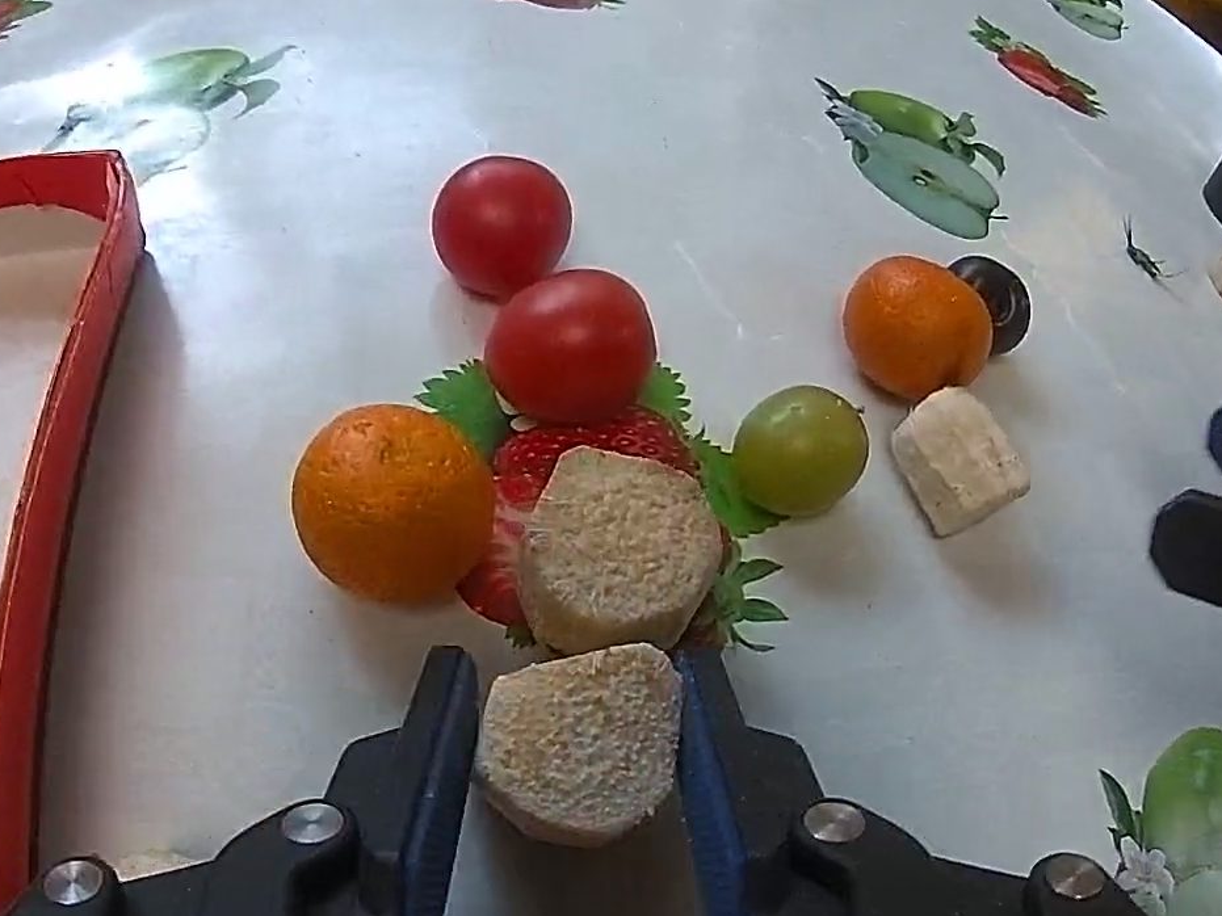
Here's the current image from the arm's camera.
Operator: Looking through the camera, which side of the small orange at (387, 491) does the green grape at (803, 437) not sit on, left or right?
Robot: left
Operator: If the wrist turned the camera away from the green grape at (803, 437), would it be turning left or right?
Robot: left
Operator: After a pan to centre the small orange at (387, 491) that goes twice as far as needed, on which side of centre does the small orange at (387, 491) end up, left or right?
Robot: right
